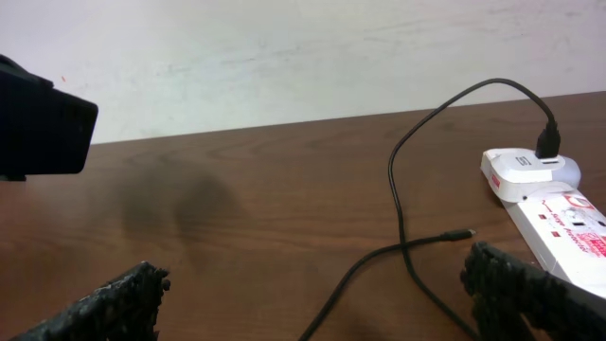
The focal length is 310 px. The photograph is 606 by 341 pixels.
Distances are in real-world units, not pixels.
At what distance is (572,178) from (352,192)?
0.714 ft

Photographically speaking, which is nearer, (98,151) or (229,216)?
(229,216)

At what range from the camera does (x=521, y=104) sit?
512 millimetres

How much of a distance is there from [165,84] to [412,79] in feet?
1.62

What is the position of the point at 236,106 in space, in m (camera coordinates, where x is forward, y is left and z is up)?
(0.639, 0.133, 0.130)

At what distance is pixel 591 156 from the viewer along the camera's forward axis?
1.213 feet

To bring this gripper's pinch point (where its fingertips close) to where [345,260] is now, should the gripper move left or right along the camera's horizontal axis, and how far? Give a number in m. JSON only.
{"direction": "right", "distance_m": 0.045}

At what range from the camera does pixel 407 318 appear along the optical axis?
0.801 ft

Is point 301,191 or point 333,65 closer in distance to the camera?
point 301,191

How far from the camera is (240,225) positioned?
0.38m

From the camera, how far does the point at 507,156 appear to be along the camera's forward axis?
309 mm

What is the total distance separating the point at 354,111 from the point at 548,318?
55.2 cm

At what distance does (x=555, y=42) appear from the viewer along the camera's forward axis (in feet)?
1.56

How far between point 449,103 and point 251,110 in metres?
0.38

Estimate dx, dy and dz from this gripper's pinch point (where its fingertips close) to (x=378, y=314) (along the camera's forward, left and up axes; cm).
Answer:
(15.7, -6.5, -8.5)

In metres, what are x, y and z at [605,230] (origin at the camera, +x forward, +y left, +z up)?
(0.251, -0.251, -0.051)

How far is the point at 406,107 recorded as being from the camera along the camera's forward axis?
0.57 meters

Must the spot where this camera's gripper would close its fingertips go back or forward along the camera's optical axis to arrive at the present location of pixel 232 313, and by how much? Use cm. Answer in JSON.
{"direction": "forward", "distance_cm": 18.3}

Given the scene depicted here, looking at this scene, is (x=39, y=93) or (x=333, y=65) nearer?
(x=39, y=93)

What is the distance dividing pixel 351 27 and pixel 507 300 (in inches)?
20.52

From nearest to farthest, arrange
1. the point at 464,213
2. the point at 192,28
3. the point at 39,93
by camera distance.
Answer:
the point at 39,93
the point at 464,213
the point at 192,28

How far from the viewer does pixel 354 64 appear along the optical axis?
1.802ft

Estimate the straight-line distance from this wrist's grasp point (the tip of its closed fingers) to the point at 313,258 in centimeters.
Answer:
22.8

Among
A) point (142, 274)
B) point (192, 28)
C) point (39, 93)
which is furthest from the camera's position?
point (192, 28)

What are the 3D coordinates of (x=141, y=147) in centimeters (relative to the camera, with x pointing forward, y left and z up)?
(65.7, 34.1, 4.7)

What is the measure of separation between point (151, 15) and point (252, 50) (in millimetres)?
203

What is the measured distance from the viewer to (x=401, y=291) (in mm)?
266
